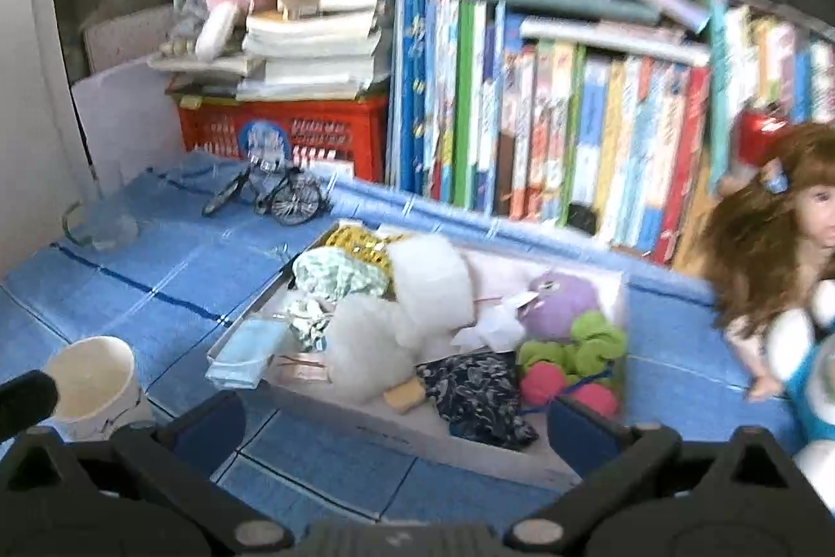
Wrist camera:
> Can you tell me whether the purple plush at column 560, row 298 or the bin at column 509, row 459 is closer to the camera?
The bin is in front.
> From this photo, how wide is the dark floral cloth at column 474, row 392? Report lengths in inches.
2.2 in wide.
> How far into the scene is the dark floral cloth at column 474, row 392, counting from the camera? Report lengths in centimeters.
Approximately 31.2 cm.
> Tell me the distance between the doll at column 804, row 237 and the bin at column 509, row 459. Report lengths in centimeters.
About 32.3 cm.
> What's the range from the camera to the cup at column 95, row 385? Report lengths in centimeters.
The cup at column 95, row 385 sits about 27.3 cm away.
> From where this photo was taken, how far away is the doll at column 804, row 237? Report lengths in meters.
The camera is 0.304 m from the doll at column 804, row 237.
